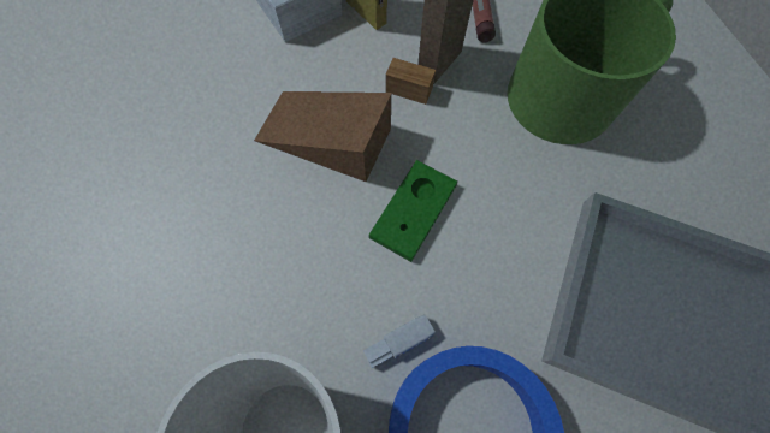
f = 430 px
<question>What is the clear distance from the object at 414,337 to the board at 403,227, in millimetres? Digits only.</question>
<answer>37</answer>
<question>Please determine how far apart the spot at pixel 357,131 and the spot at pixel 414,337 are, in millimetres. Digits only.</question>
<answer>138</answer>
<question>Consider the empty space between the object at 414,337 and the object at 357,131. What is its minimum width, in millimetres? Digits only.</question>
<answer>105</answer>
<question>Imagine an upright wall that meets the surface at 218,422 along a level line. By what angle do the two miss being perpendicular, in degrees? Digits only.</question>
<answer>81</answer>
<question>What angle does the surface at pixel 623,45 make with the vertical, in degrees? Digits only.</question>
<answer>0</answer>
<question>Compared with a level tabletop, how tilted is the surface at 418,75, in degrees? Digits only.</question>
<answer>0</answer>
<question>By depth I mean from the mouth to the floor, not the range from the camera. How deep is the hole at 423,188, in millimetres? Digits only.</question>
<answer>7</answer>
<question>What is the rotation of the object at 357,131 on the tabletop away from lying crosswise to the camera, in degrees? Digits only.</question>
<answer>22</answer>
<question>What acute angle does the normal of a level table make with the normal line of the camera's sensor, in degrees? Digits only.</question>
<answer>21</answer>
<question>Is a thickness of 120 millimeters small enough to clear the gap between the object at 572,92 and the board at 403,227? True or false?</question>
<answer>False</answer>
